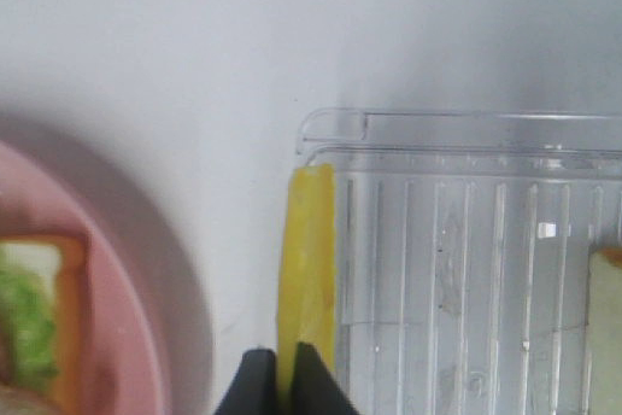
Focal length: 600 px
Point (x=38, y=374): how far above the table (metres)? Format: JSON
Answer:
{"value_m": 0.028}
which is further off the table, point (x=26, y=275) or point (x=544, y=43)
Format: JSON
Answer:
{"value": "point (x=26, y=275)"}
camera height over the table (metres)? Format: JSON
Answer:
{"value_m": 0.236}
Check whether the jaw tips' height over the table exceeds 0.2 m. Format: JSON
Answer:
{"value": false}
